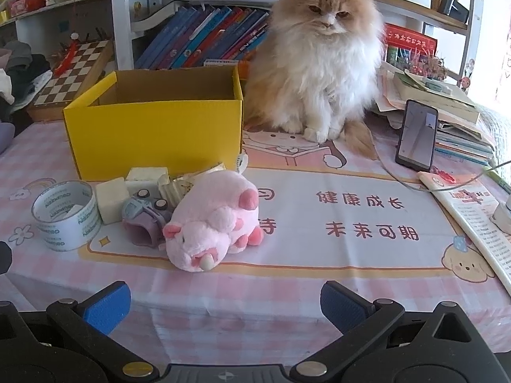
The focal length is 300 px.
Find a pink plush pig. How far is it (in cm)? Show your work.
Position in the image: (215, 220)
Edges: (165, 243), (258, 195)
Apparent size = √((258 - 165)² + (243 - 195)²) = 105 px
Actual size ≈ 9.6 cm
Depth = focal length × actual size / apparent size = 300 × 9.6 / 105 = 27.4 cm
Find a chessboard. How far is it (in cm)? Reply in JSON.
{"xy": [92, 56], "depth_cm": 64.5}
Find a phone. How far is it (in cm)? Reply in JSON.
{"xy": [415, 151], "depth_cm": 45.4}
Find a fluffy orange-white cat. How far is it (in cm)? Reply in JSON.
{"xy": [312, 83], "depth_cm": 42.4}
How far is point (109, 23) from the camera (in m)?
0.819
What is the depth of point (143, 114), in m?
0.342
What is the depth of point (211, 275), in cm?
28.3
